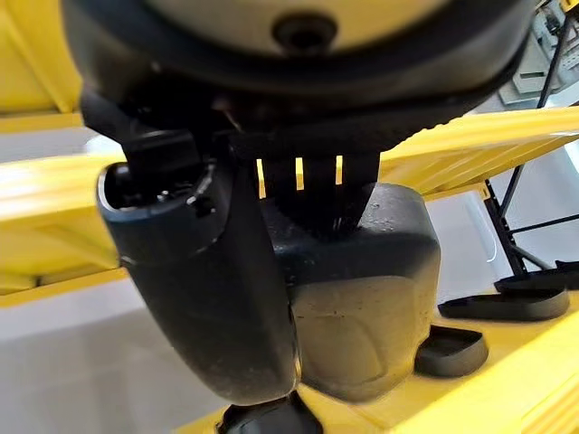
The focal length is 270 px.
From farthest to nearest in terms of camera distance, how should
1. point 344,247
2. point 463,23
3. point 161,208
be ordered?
point 344,247
point 161,208
point 463,23

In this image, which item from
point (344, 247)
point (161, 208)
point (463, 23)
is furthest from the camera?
point (344, 247)

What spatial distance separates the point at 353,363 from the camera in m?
0.109

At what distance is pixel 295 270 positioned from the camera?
90 millimetres

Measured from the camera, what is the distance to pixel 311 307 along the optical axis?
0.317ft

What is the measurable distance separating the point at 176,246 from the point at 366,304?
0.068 meters

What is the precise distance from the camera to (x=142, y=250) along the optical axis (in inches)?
2.52

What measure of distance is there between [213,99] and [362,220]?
6.4 cm

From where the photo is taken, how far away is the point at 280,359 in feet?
0.297

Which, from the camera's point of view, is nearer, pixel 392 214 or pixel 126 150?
pixel 126 150

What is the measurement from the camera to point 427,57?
0.043 metres

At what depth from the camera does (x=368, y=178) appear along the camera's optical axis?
10.7 cm

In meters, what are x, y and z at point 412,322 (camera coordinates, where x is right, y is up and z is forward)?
(0.050, -0.039, 0.110)

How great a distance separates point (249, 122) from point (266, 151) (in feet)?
0.041

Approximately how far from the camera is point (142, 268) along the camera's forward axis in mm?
67

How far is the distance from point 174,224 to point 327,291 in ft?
0.181

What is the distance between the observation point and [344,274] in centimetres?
9.1

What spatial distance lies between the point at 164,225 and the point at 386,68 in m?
0.054

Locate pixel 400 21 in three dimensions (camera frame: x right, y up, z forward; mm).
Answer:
(16, 30, 40)

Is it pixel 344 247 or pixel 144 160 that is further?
pixel 344 247

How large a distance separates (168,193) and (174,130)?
14mm

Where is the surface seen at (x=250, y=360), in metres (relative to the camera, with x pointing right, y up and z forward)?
(-0.013, -0.043, 0.087)

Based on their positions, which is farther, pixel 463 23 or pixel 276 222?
pixel 276 222
